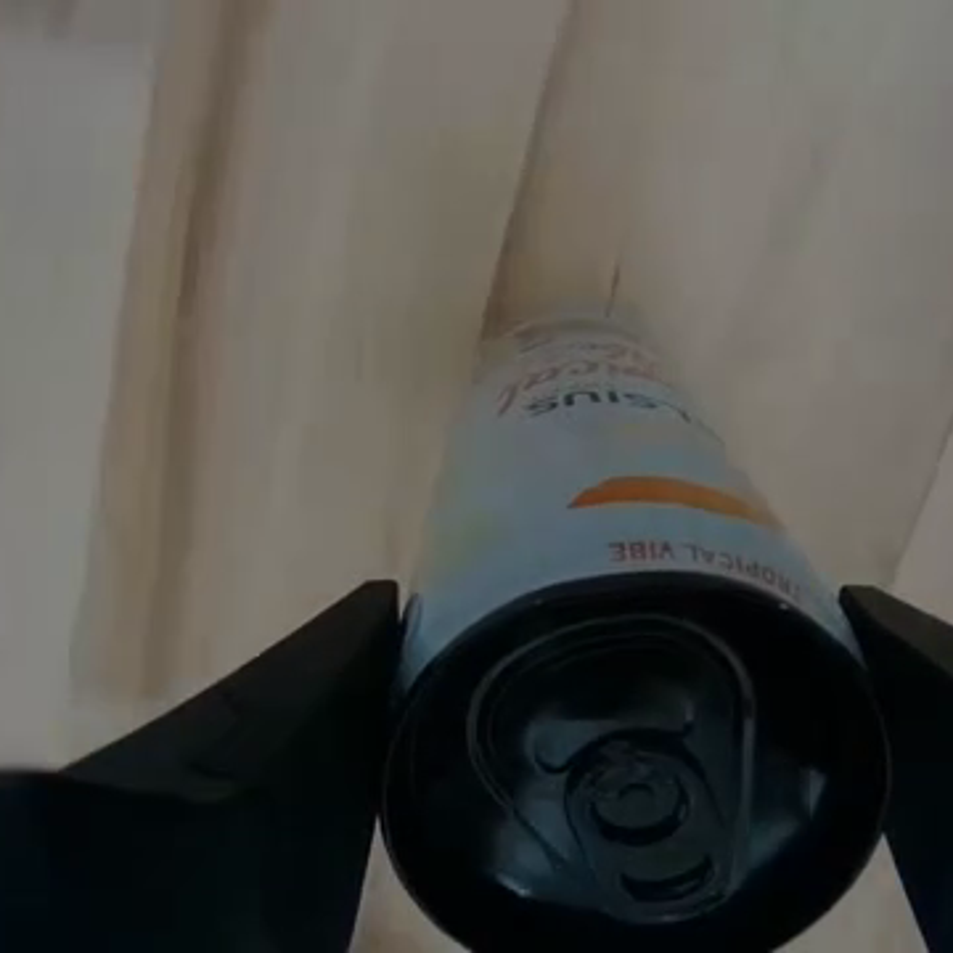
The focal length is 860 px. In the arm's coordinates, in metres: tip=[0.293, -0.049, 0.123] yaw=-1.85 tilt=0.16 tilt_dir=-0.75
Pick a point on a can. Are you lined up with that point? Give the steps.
Can: pixel (641, 766)
Spot straight below the gripper: (640, 634)
Error right in the picture ≈ -0.003 m
Error up in the picture ≈ -0.008 m
Picture right, in the arm's axes = (cos(yaw), sin(yaw)) = (cos(-1.85), sin(-1.85)) = (-0.276, -0.961)
Picture up, in the arm's axes = (-sin(yaw), cos(yaw)) = (0.961, -0.276)
Move = error right · picture right + error up · picture up = -0.003 · (-0.276, -0.961) + (-0.008) · (0.961, -0.276) = (-0.007, 0.005) m
Goal = tip + move = (0.293, -0.049) + (-0.007, 0.005) = (0.286, -0.044) m
Length of the move = √((-0.007)² + 0.005²) = 0.009 m
Lined up (within 0.02 m)? 0.009 < 0.02, so yes
